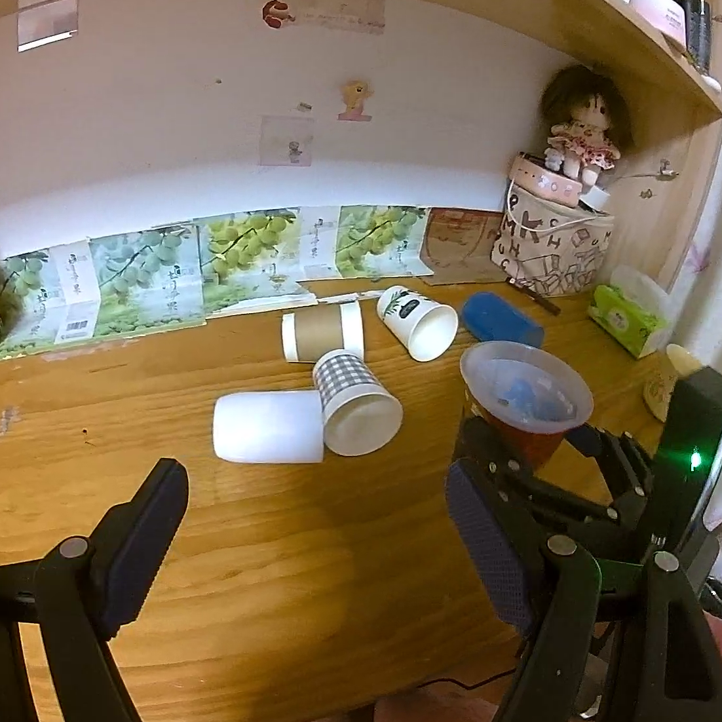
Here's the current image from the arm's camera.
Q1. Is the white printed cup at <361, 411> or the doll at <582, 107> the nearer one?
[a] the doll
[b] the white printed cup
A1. [b]

